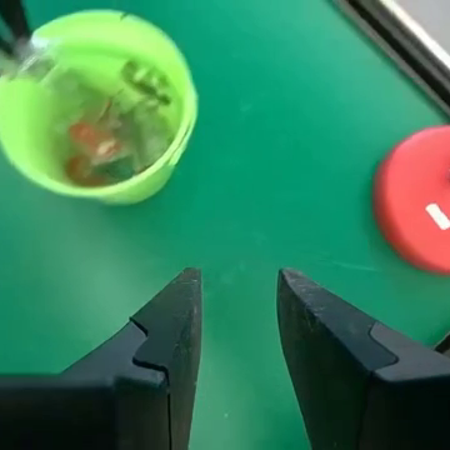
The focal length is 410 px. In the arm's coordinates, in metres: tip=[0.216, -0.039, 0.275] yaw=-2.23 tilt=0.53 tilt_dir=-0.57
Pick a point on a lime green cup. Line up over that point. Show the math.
Lime green cup: at (103, 38)
Where the gripper would land: (236, 293)
Gap right in the image ≈ -0.110 m
Gap up in the image ≈ 0.208 m
Image right, in the arm's axes = (cos(yaw), sin(yaw)) = (cos(-2.23), sin(-2.23)) = (-0.612, -0.790)
Image up, in the arm's axes = (-sin(yaw), cos(yaw)) = (0.790, -0.612)
Move = gap right × image right + gap up × image up = -0.110 × (-0.612, -0.790) + 0.208 × (0.790, -0.612) = (0.232, -0.040) m
New position = tip + move = (0.216, -0.039) + (0.232, -0.040) = (0.448, -0.079) m
Length of the move = √(0.232² + (-0.040)²) = 0.235 m
Lined up to begin with (within 0.02 m)? 0.235 ≥ 0.02, so no
